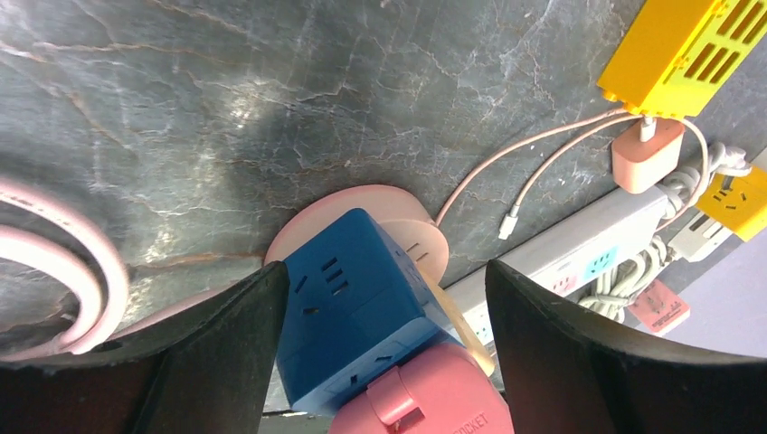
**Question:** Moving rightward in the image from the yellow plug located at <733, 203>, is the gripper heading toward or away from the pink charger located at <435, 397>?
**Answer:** away from

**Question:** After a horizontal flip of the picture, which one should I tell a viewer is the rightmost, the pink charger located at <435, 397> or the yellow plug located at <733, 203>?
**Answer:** the pink charger

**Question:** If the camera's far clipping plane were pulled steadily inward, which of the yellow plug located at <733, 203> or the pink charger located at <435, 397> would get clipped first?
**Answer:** the yellow plug

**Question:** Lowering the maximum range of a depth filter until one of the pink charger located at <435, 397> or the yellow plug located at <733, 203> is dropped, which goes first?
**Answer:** the yellow plug

